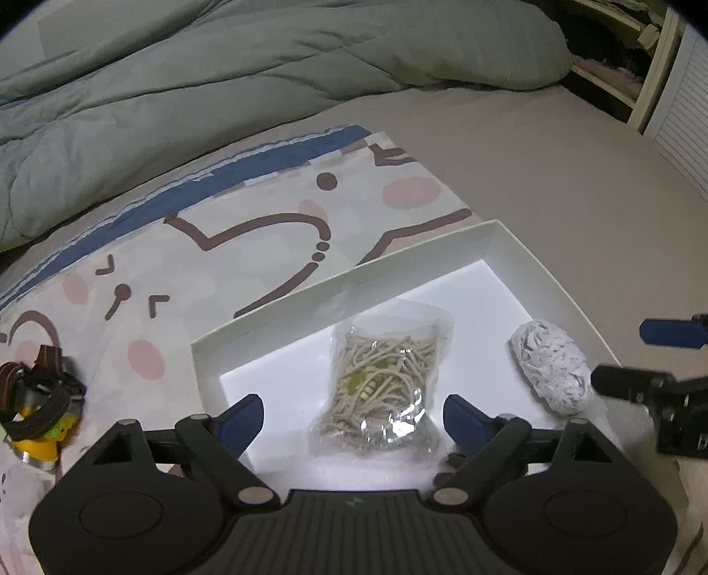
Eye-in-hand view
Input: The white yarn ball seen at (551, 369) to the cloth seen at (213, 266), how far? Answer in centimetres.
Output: 29.9
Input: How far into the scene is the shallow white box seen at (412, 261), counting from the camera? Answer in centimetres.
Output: 25.6
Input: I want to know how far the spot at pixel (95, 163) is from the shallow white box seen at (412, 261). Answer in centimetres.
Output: 46.2
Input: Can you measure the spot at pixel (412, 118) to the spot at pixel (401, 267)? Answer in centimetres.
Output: 37.9
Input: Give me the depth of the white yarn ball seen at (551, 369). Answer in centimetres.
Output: 20.6
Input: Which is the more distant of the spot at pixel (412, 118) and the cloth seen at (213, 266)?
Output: spot at pixel (412, 118)
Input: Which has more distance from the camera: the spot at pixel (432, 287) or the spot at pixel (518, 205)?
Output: spot at pixel (518, 205)
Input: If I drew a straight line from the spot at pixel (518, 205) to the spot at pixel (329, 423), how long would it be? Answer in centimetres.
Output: 35.6
